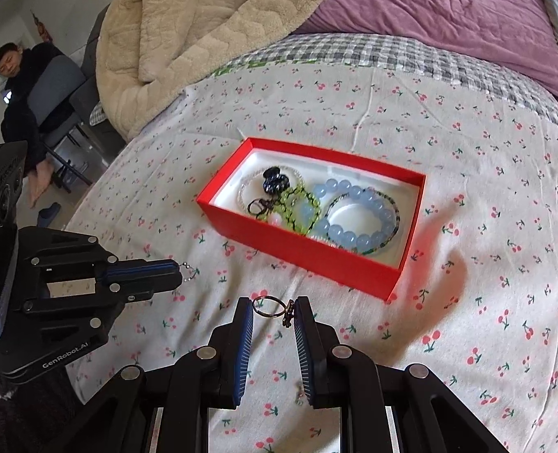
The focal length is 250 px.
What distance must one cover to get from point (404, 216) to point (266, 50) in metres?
0.479

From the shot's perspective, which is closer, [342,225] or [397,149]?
[342,225]

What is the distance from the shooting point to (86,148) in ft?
6.609

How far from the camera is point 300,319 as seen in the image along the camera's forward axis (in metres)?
0.100

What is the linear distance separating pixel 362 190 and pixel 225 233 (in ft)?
0.446

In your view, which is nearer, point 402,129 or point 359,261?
point 359,261

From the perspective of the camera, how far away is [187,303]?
22.4 cm

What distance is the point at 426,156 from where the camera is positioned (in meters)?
0.245

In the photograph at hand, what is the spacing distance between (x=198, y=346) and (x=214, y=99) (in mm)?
439

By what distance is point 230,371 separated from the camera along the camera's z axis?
0.226 feet

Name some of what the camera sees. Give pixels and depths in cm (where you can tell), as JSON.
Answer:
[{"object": "cherry-print bedsheet", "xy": [499, 362]}, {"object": "red box", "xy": [305, 255], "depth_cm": 19.2}, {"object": "black charm", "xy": [275, 181], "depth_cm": 21.9}, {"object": "beige blanket", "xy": [199, 13]}, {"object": "blue bead bracelet", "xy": [359, 218]}, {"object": "purple pillow", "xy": [457, 5]}]

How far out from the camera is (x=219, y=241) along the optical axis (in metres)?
0.256

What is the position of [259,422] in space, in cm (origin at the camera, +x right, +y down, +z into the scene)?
(-1.4, 14.9, 15.0)

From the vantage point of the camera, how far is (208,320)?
211 millimetres

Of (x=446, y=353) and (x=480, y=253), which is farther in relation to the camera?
(x=480, y=253)

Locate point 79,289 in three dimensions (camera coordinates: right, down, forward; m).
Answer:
(-0.296, 0.090, 0.282)

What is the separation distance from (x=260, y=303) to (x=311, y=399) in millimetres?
147

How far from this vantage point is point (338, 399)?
2.47 inches
